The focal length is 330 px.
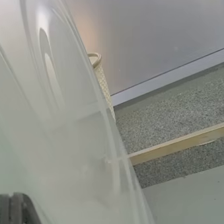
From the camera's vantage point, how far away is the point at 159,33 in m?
1.031

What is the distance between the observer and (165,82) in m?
1.023

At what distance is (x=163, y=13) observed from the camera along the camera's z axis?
101.1cm

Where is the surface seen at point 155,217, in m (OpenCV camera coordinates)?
(0.094, 0.234, 0.755)

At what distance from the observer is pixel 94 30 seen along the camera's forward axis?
1.002 m

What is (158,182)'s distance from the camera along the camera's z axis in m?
0.845

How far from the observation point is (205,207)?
2.438 feet

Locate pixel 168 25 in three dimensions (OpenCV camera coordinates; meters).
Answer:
(0.144, -0.236, 1.026)

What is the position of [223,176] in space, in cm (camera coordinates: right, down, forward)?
(23.8, 14.6, 81.2)

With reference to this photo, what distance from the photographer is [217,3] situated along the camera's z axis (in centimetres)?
102.2

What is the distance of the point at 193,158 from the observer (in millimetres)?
827

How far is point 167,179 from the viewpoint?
846 millimetres
